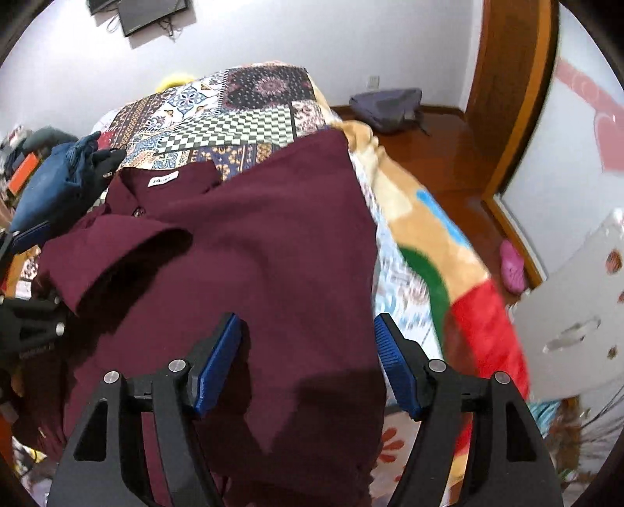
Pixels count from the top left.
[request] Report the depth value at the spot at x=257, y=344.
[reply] 105 mm.
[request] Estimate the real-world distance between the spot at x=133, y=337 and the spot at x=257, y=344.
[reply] 78 mm.
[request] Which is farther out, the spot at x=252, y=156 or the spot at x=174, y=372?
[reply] The spot at x=252, y=156.
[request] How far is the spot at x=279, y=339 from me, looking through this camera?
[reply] 105 mm.
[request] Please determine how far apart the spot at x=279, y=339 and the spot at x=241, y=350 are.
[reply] 19 mm.
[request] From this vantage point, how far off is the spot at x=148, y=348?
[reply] 105 mm.
